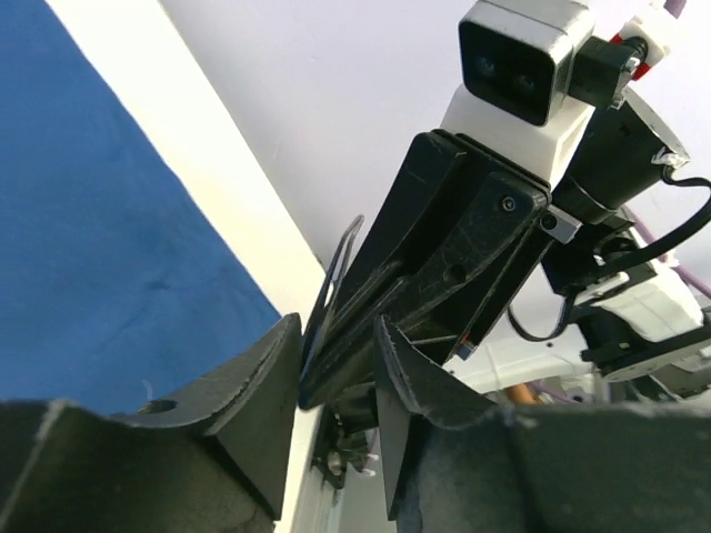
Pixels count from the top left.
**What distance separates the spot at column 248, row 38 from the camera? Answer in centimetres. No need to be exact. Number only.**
67

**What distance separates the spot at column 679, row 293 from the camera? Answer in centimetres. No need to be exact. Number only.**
38

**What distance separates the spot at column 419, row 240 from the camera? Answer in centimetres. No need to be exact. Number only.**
19

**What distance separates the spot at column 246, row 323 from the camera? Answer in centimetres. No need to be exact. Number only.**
49

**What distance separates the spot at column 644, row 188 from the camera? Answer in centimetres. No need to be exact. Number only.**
23

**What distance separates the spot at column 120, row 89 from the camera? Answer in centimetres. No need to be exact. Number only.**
44

